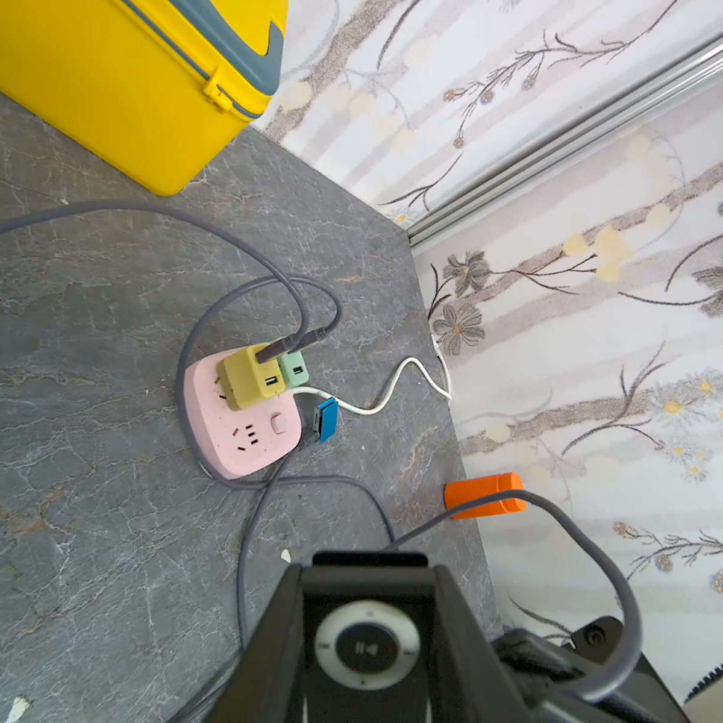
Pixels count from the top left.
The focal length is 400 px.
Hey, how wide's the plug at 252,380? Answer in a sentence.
A gripper closing on the plug at 252,380 needs an opening of about 4.9 centimeters.
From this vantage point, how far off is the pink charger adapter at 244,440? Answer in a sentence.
The scene depth at the pink charger adapter at 244,440 is 33.1 centimeters.
